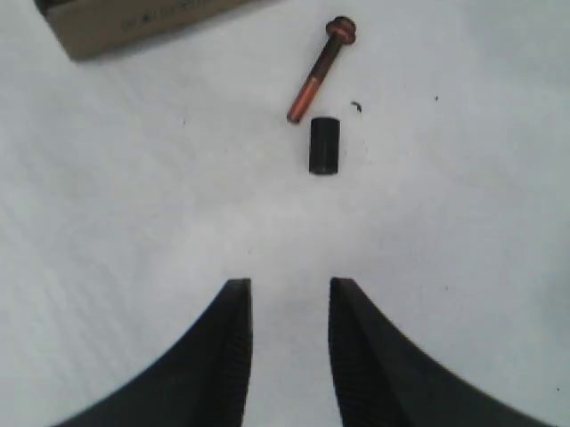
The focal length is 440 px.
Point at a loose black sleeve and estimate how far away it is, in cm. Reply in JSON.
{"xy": [325, 145], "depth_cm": 25.2}
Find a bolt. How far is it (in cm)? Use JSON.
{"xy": [322, 70], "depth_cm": 25.9}
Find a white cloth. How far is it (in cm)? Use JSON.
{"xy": [134, 223], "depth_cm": 23.7}
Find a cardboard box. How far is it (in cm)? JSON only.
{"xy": [134, 21], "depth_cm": 22.2}
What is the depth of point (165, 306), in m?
0.23
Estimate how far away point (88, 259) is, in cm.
23.0
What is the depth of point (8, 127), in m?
0.23
